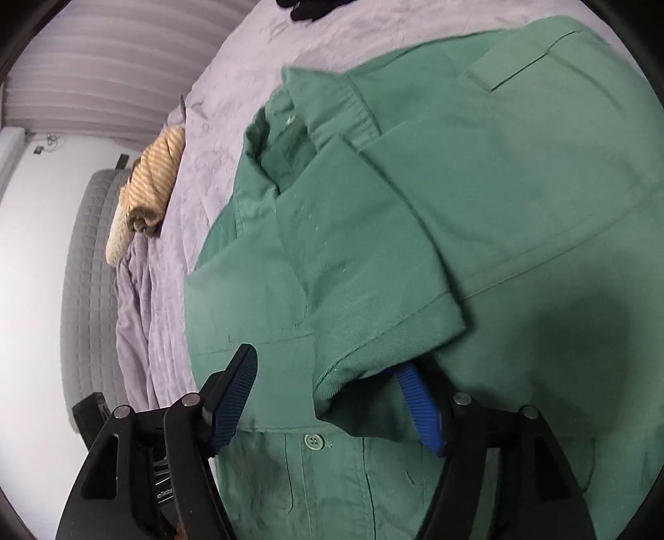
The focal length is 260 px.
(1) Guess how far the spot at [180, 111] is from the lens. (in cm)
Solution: roughly 60.2 centimeters
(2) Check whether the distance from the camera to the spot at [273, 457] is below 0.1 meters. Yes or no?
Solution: no
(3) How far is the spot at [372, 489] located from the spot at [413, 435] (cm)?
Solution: roughly 4.3 centimeters
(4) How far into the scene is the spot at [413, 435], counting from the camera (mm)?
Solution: roughly 93 millimeters
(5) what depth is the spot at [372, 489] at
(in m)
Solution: roughly 0.099 meters
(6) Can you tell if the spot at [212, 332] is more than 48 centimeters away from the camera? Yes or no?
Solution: no
